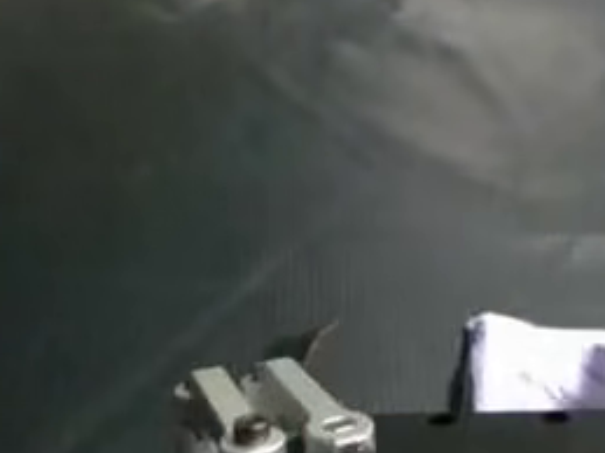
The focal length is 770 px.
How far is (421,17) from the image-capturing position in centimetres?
35.8

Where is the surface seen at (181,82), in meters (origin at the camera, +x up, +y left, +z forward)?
(0.058, 0.048, 0.321)

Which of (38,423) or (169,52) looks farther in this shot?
(169,52)

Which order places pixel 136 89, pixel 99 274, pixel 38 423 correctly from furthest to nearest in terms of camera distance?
pixel 136 89 > pixel 99 274 > pixel 38 423

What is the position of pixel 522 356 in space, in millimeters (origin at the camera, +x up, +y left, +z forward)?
(-42, -71, 244)

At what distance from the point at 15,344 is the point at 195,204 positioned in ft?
0.228

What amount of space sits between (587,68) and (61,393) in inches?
9.70

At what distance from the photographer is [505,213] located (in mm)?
268

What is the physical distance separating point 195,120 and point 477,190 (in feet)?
0.365

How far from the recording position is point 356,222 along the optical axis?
0.266 metres

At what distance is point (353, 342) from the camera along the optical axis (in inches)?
9.16

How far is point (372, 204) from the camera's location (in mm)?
272

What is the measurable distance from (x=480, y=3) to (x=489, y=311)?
19.1 centimetres

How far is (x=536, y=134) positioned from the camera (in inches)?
11.73

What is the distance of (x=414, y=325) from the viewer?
23.6 centimetres

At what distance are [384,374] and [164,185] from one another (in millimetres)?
106

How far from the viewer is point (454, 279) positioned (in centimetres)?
24.8

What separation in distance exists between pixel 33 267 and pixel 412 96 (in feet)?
0.504

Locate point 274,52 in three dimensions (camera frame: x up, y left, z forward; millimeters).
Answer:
(75, 11, 337)

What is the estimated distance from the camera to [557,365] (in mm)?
241

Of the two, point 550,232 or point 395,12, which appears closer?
point 550,232

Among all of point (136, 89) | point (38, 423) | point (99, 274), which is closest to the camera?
point (38, 423)
